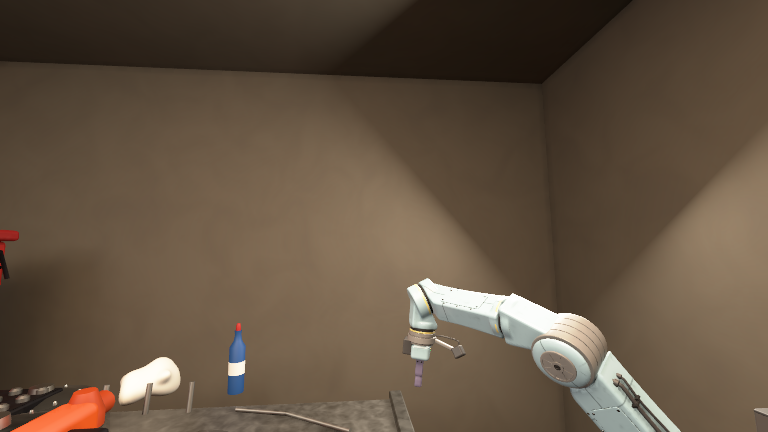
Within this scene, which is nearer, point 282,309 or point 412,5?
point 412,5

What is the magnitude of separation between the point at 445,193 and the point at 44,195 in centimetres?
297.9

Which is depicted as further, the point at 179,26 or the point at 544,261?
the point at 544,261

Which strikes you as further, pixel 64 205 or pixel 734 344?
pixel 64 205

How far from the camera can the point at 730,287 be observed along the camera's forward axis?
140.9 centimetres

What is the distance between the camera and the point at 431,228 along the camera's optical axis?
2.601 m

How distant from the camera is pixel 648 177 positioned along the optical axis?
180.5cm

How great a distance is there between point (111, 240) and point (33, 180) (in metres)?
0.718

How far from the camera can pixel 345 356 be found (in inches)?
95.54

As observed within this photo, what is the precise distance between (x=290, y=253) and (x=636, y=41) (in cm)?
259.2

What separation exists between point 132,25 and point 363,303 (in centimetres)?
241.3

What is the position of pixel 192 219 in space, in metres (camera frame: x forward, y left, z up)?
(2.447, 1.434, -0.026)

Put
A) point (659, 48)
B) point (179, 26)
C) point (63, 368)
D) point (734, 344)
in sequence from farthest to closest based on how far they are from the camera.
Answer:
point (63, 368), point (179, 26), point (659, 48), point (734, 344)

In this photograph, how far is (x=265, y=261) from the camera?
2.457 metres

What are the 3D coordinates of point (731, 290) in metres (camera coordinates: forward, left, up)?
(1.406, -1.495, -0.321)

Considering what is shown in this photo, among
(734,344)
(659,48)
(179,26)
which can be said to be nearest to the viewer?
(734,344)

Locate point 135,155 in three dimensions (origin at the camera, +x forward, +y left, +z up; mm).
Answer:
(2466, 1876, 457)

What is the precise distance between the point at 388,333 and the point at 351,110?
1.784m

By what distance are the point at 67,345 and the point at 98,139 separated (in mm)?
1488

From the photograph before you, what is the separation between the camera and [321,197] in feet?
8.375

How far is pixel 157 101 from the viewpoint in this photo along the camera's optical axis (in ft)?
8.298

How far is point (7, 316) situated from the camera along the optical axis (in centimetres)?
226.0

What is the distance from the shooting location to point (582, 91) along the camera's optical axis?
7.652ft
